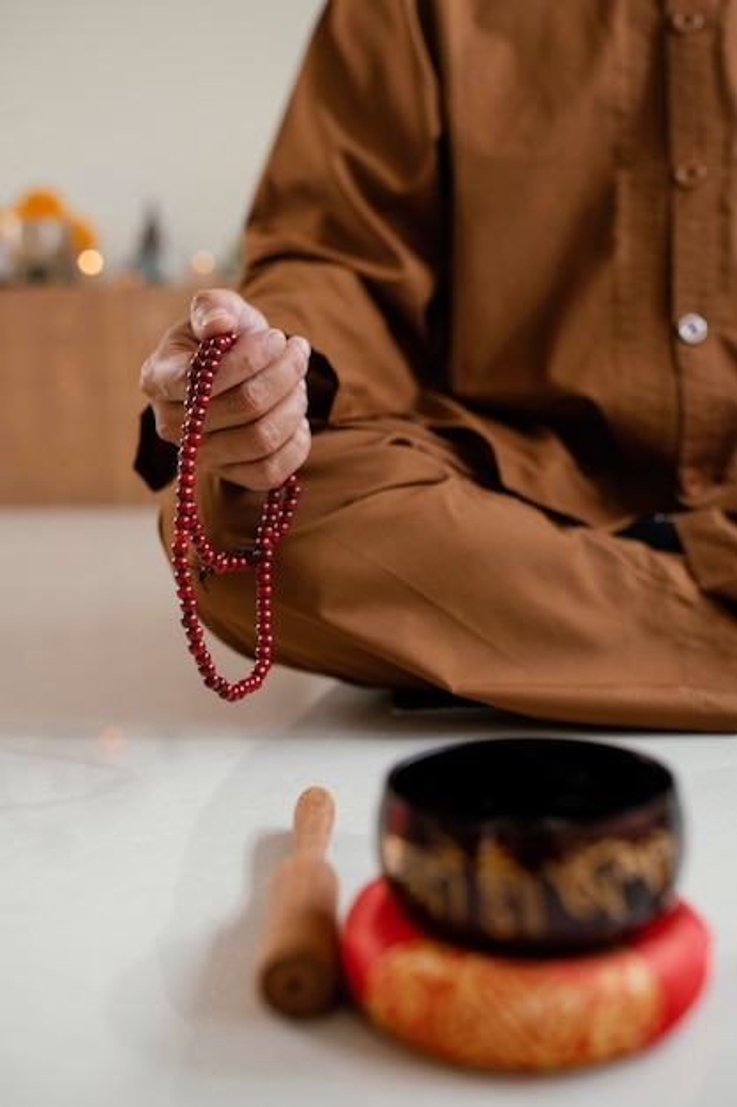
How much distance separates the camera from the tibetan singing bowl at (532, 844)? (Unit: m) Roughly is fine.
It's 0.82 m away.

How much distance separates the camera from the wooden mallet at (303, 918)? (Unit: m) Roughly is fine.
It's 0.89 m away.

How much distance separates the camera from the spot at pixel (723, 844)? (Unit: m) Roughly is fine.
It's 1.11 m away.

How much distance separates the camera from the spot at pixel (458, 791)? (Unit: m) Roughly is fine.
It's 0.92 m away.

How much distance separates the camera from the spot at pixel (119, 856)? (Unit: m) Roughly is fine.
It's 1.12 m away.

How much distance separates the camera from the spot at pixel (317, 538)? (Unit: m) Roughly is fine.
It's 1.31 m away.

